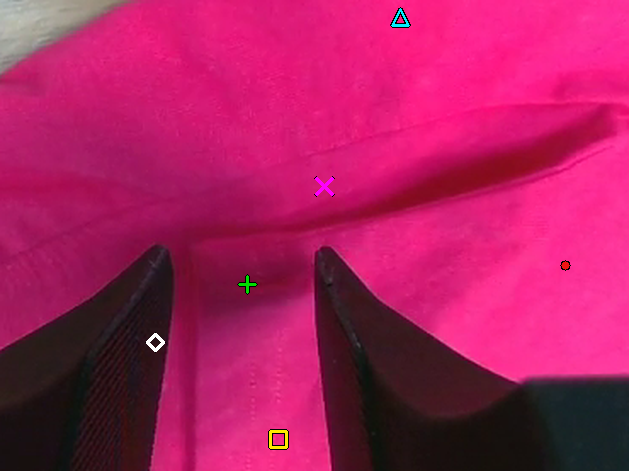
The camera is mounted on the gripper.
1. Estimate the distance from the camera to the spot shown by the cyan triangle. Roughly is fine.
Around 15cm.
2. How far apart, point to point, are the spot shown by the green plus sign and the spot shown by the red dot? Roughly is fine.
Straight line: 10cm.
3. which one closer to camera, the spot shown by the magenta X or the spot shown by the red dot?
The spot shown by the magenta X is nearer the lens.
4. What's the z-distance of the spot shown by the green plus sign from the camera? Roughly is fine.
I'd say 17cm.
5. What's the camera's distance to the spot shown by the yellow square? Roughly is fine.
Roughly 19cm.
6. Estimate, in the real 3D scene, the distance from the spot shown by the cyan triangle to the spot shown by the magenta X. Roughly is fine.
4cm
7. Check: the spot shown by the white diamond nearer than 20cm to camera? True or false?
True.
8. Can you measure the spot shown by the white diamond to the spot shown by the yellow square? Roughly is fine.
About 8cm.
